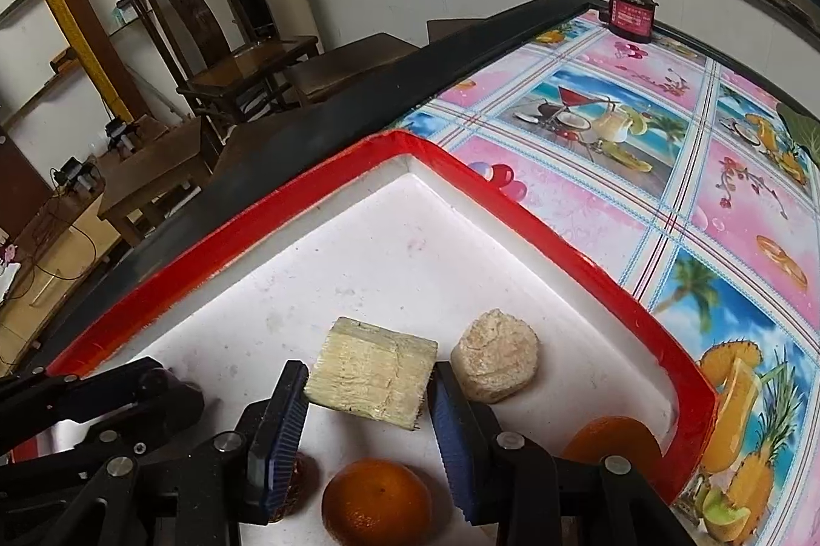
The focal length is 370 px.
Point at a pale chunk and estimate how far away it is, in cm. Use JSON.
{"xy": [371, 371], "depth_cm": 11.0}
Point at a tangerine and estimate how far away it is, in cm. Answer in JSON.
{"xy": [377, 510], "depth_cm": 9.3}
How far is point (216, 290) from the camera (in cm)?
18.7
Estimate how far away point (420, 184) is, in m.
0.201
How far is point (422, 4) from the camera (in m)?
1.201
